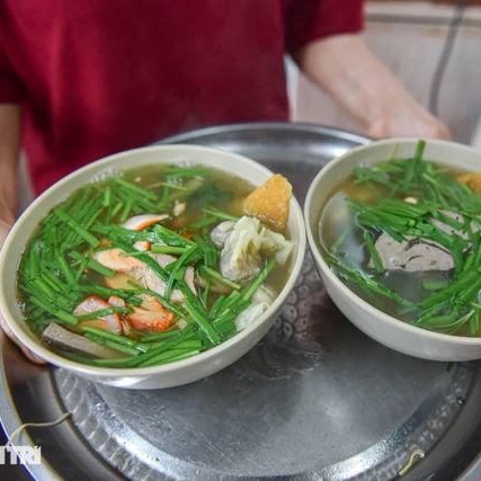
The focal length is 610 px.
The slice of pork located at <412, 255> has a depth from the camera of 36.7cm.
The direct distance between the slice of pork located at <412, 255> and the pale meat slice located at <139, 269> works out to 16.1cm.
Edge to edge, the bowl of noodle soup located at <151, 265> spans 17.8cm.
